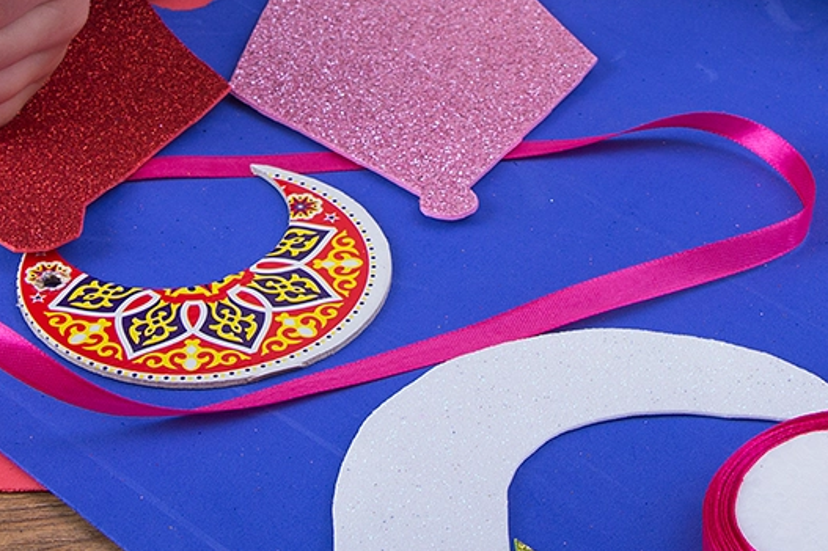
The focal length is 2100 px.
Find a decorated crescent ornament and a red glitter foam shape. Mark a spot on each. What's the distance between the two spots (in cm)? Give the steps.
Decorated crescent ornament: pixel (227, 306), depth ~ 63.1 cm
Red glitter foam shape: pixel (57, 131), depth ~ 70.7 cm
Gap in the image plane ~ 8.2 cm
Depth gap = 70.7 - 63.1 = 7.6 cm
Distance = sqrt(gap in the image plane**2 + depth gap**2) = sqrt(8.2**2 + 7.6**2) = 11.2 cm
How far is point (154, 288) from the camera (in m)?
0.640
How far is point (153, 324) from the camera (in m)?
0.624
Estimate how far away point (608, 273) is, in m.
0.641
